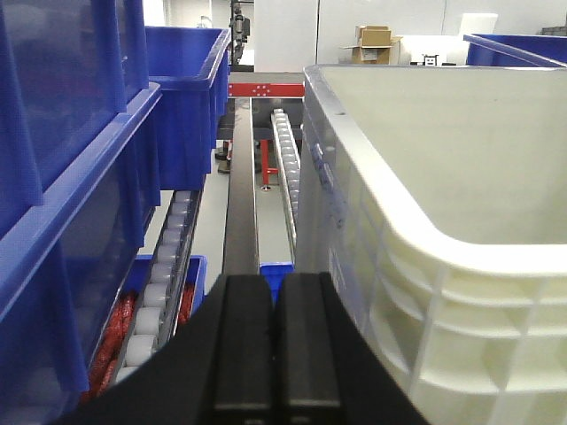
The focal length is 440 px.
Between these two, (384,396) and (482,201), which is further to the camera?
(482,201)

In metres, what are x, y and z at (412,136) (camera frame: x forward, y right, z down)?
(0.403, 0.127, -0.052)

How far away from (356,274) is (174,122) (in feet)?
1.48

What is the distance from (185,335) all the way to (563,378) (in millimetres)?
140

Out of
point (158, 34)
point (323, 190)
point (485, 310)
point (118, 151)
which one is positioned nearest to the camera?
point (485, 310)

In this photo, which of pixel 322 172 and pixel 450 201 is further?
pixel 450 201

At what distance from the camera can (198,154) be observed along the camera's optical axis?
0.64 metres

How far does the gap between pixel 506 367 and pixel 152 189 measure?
1.615 feet

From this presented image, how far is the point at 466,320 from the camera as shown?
0.14 metres

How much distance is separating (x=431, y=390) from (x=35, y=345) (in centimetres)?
22.8

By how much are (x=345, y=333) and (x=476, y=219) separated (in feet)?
1.33

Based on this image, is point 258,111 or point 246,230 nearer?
point 246,230

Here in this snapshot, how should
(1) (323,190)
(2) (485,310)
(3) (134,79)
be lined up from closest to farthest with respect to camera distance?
(2) (485,310) → (1) (323,190) → (3) (134,79)

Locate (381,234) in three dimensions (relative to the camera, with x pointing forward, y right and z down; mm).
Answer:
(161, 40, 15)

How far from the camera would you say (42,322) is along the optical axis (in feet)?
0.89

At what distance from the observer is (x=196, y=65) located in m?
0.96

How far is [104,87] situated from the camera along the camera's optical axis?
38.3 centimetres

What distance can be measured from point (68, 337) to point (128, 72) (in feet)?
0.90

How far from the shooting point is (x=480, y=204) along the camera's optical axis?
44.1 cm

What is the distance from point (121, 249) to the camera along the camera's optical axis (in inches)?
17.59

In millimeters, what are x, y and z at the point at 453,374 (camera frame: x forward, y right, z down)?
(153, 62, 63)

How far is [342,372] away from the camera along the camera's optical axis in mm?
79

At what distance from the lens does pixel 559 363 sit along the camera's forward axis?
15.2 centimetres
